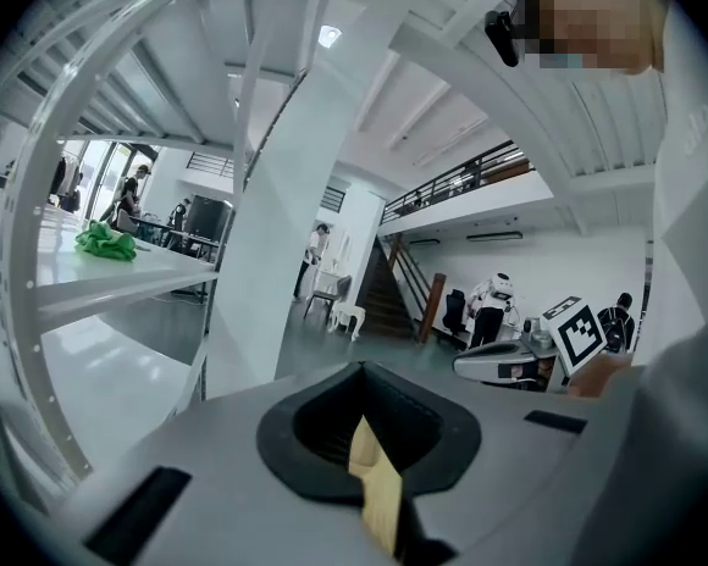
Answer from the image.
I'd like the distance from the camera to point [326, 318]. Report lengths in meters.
3.060 m

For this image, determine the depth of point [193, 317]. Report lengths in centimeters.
165.7 cm

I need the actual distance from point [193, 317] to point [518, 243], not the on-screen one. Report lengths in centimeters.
512.0 cm

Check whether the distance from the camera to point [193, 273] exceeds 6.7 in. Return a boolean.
true

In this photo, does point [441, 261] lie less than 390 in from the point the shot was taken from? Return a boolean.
true

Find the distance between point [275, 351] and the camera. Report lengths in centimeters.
51.9 cm

